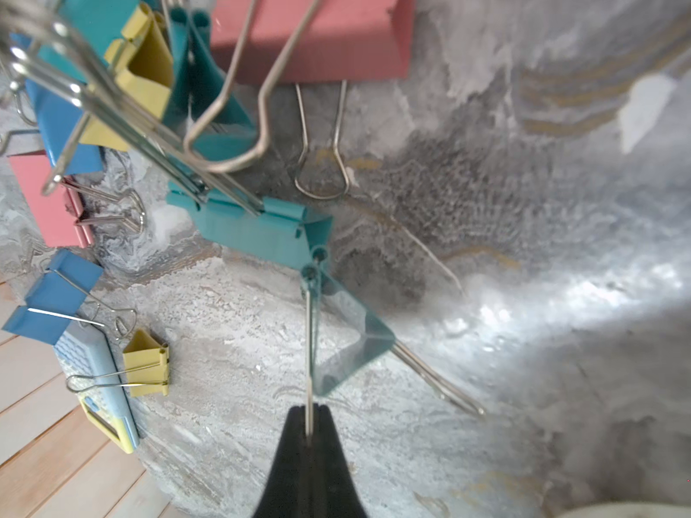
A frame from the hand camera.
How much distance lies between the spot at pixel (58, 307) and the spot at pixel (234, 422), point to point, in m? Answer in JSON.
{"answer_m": 0.127}

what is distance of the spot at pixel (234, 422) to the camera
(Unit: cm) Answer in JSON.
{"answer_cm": 18.7}

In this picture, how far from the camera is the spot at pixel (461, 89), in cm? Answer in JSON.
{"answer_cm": 7.1}

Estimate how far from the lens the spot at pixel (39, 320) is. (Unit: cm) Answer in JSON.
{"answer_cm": 14.9}

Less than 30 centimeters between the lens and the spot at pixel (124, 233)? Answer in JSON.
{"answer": true}

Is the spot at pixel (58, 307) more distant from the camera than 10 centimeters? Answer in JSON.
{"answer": true}

